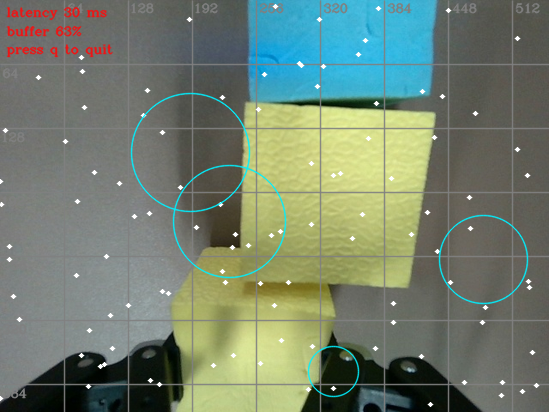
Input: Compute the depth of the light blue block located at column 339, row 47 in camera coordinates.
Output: 0.102 m
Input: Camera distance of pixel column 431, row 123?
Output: 0.104 m
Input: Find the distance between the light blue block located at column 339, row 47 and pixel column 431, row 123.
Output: 0.037 m
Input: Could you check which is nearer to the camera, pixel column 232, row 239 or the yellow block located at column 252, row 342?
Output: the yellow block located at column 252, row 342
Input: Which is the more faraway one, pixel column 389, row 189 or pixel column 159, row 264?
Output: pixel column 159, row 264
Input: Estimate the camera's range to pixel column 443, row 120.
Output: 0.168 m
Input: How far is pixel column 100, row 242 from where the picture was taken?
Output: 0.170 m
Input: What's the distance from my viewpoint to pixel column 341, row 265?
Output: 0.113 m
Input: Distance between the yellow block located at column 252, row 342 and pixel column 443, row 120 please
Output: 0.140 m
